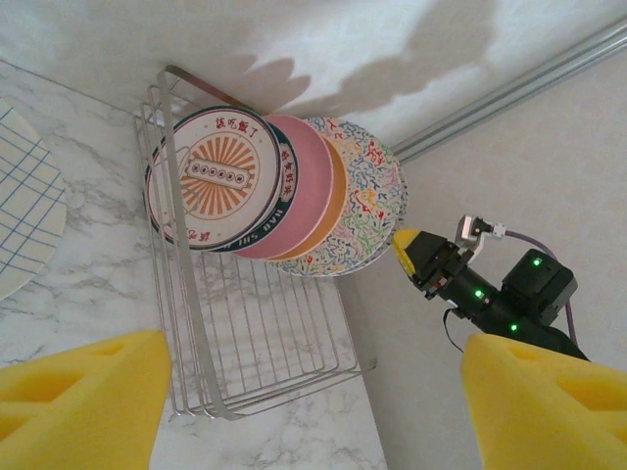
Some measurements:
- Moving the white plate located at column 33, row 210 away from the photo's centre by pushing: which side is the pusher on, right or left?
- right
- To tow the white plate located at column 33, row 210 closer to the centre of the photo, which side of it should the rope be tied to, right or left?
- right
